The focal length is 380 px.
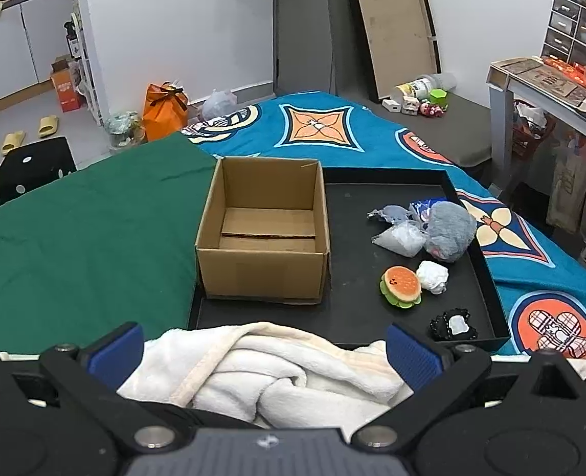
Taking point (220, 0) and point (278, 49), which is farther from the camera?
point (278, 49)

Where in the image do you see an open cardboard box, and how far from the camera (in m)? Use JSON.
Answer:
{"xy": [265, 230], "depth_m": 0.561}

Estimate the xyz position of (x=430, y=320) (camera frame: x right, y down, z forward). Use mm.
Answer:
(181, 108, 467)

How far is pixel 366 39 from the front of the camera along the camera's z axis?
3.008ft

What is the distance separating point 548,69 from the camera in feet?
2.066

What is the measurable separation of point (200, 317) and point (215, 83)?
1561 mm

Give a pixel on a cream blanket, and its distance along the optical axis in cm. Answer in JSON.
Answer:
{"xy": [270, 369], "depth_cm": 34.3}

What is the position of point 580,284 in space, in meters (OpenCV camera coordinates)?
(0.480, 0.077, 0.495)

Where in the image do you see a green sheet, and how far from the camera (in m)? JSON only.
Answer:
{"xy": [40, 242], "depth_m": 0.553}

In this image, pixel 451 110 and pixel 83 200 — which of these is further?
pixel 451 110

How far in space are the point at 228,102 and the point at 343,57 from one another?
30.87 inches

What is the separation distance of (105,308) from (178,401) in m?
0.210

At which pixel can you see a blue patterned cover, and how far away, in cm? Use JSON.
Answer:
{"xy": [541, 281], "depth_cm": 50.4}

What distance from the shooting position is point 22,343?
0.414 m

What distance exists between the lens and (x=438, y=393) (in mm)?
73

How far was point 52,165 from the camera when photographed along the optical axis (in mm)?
1101

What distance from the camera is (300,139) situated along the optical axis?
0.778m

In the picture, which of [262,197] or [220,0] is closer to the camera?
[262,197]

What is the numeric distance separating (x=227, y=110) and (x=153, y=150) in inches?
35.68

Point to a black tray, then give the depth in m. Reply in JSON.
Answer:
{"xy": [488, 287], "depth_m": 0.483}

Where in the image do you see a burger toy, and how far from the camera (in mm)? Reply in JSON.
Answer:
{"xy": [400, 286], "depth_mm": 467}

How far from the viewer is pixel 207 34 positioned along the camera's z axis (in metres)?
1.549

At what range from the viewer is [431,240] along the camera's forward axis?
506 millimetres
